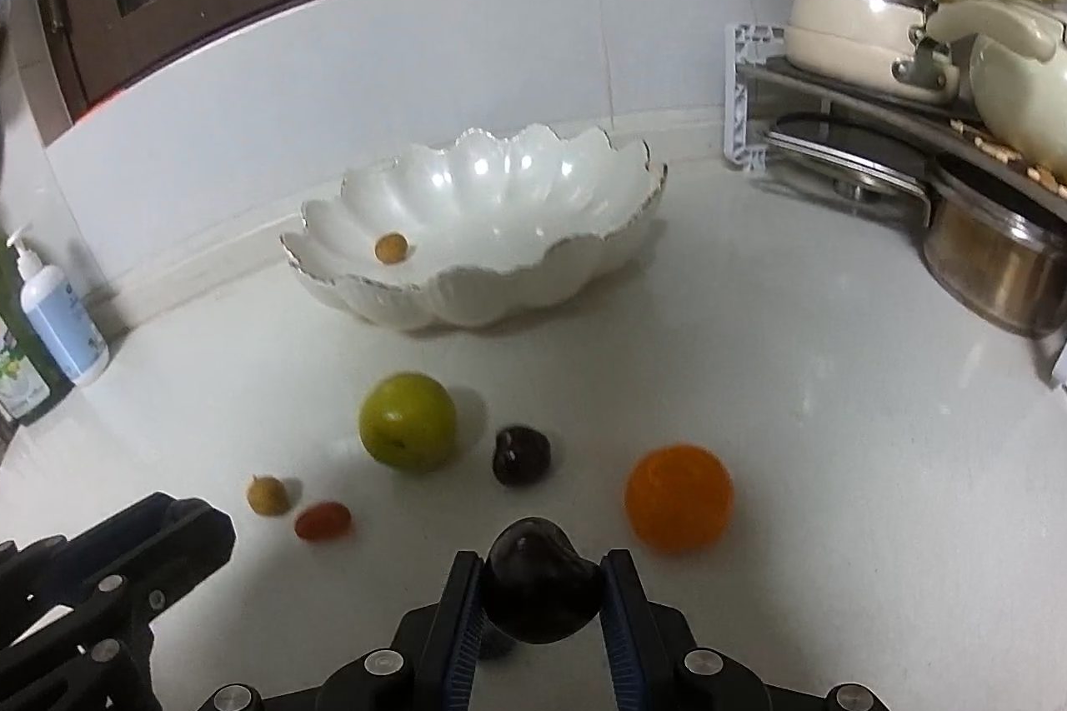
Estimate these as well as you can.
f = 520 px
> Looking at the picture, what's the actual width of the glossy black lobed fruit at pixel x=536, y=589? No need to be exact.
1 in
> The orange at pixel x=680, y=488 less wide than 4.1 in? (Y/N)
Y
> What's the distance between the glossy black lobed fruit at pixel x=536, y=589 and the orange at pixel x=680, y=488? No need to be exact.
4 in
